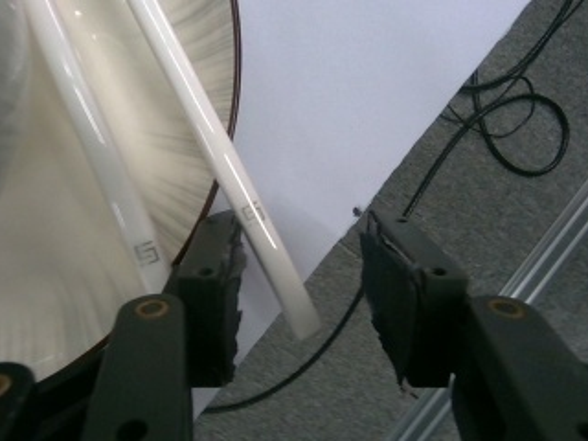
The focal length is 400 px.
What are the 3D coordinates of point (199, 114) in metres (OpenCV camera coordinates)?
(-0.024, -0.027, 0.100)

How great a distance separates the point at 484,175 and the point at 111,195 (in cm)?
95.3

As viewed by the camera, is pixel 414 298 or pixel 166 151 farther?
pixel 166 151

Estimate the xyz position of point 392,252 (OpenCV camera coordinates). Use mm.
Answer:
(21, 7, 86)

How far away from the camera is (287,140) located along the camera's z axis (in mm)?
134

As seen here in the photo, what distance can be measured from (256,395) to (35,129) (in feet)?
2.822

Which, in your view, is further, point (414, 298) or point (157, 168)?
point (157, 168)

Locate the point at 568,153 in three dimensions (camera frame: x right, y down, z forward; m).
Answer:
(0.640, -0.157, 0.968)

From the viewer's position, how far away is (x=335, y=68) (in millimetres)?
135

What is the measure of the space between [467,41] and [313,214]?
0.083 meters

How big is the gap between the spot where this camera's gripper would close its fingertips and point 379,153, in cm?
5.1

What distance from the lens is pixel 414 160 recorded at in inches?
34.40

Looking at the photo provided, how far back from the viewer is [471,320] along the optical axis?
0.228ft

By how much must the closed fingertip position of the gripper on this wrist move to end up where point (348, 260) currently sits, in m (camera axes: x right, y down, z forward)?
(0.114, 0.079, 0.759)

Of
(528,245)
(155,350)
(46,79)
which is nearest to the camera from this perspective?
(155,350)

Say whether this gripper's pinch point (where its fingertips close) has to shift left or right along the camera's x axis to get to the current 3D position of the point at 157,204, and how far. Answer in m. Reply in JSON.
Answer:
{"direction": "left", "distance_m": 0.040}

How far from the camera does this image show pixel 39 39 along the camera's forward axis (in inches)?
3.81

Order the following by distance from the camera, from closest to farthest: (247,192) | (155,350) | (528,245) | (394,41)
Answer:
(155,350)
(247,192)
(394,41)
(528,245)

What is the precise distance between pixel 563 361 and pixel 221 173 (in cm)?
7.2

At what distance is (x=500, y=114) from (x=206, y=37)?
95.8 cm

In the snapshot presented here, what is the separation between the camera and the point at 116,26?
10.9cm

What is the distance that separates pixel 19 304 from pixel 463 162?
0.928 m

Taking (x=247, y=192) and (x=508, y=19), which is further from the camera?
(x=508, y=19)

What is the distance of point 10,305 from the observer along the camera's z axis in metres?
0.106

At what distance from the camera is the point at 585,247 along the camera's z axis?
3.350 ft

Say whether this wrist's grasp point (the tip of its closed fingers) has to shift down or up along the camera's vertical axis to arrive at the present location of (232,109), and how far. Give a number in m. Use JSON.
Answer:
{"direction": "up", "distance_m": 0.034}

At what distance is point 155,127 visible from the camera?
4.40 inches
